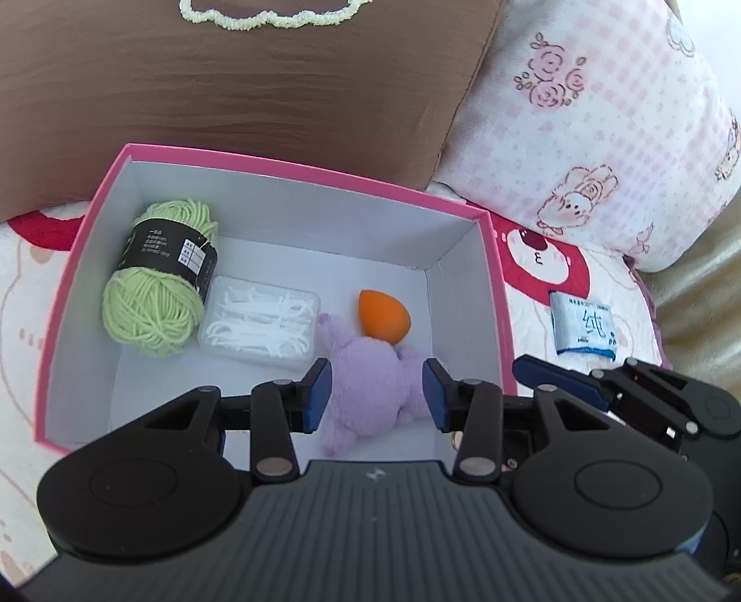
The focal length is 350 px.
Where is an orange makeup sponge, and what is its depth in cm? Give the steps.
Location: (384, 318)
Edge pixels: (356, 308), (411, 327)
Apparent span = √((411 − 356)² + (327 − 308)²) = 58 px
Physical span ≈ 4.8 cm
Depth = focal length × physical span / apparent span = 350 × 4.8 / 58 = 29.0 cm
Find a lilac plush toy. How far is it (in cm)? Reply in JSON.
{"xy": [370, 384], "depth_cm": 24.6}
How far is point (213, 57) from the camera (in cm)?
19.1
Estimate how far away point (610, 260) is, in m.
0.49
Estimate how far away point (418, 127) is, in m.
0.28
